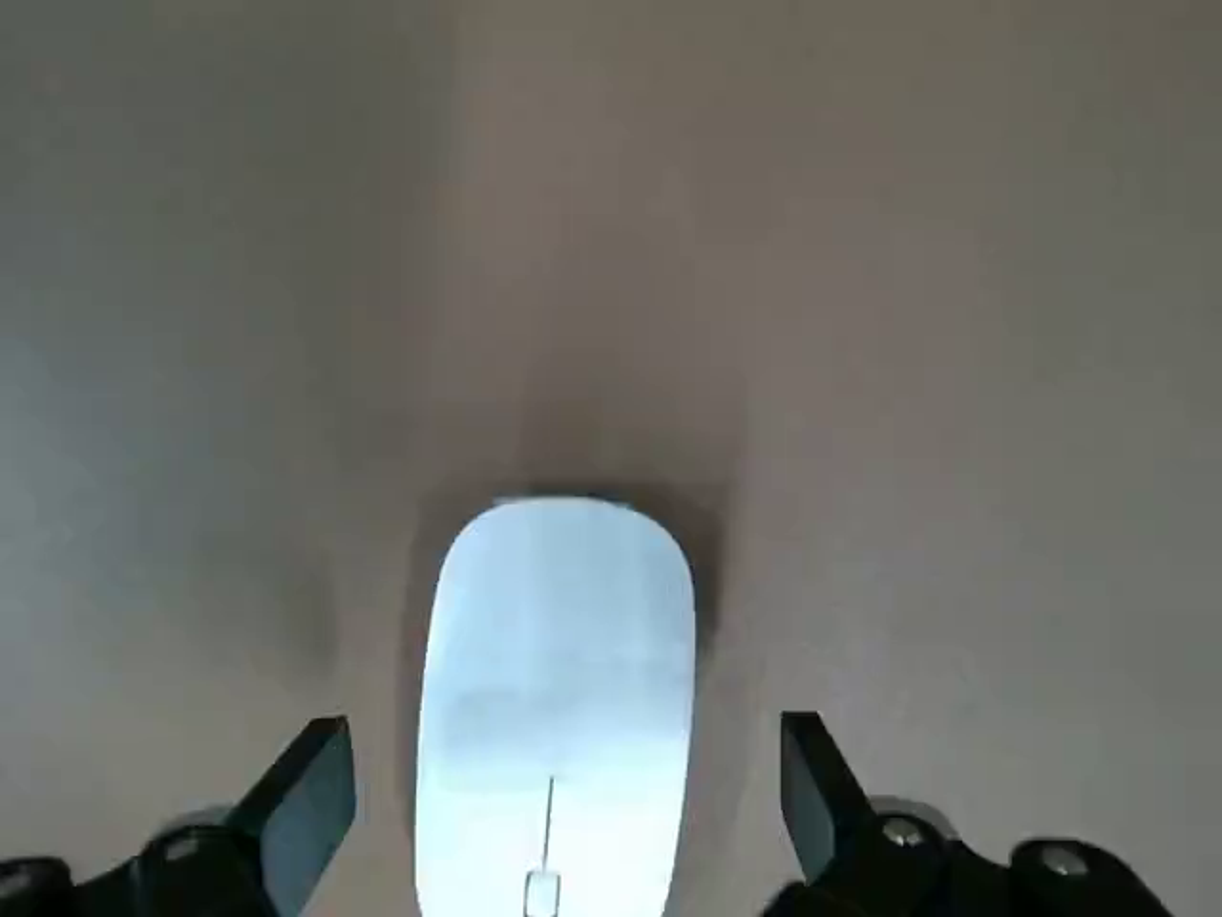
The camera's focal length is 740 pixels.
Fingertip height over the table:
1.7 cm
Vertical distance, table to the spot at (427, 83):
0.0 cm
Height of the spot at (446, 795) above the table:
1.6 cm
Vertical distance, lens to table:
16.7 cm
